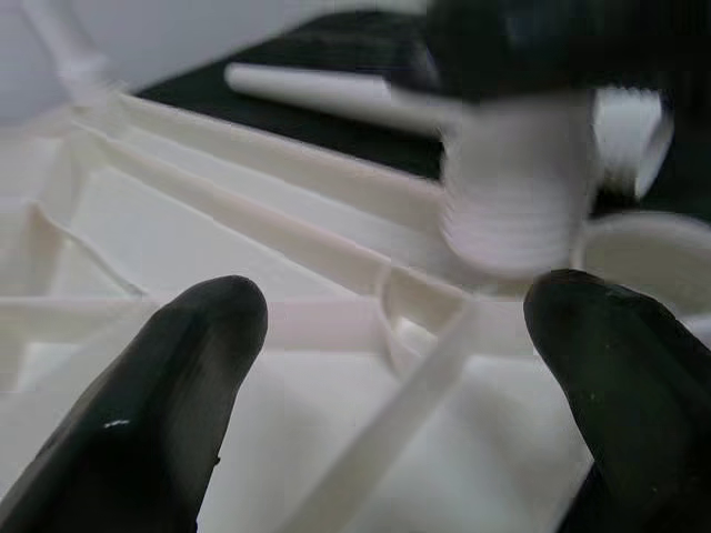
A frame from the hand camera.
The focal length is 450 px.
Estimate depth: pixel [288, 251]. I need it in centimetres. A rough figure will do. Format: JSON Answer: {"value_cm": 21}
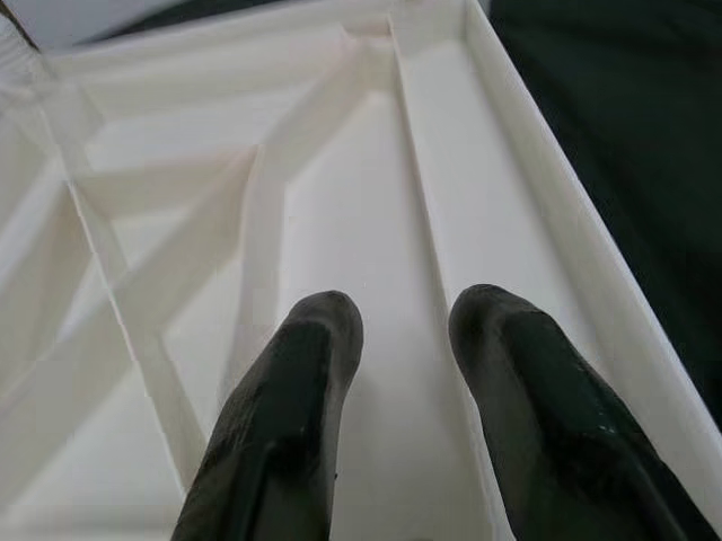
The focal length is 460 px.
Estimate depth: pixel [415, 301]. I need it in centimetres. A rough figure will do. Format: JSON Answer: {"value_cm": 13}
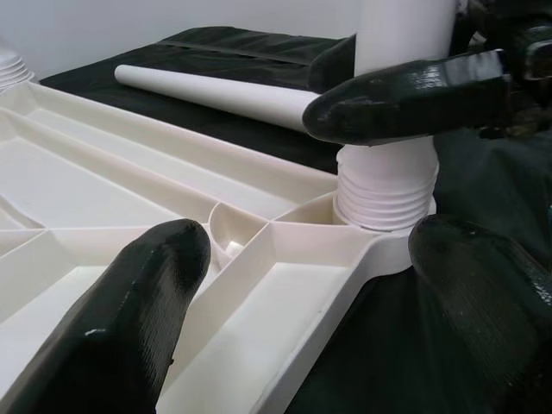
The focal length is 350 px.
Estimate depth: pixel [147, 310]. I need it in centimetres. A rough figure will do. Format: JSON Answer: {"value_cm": 6}
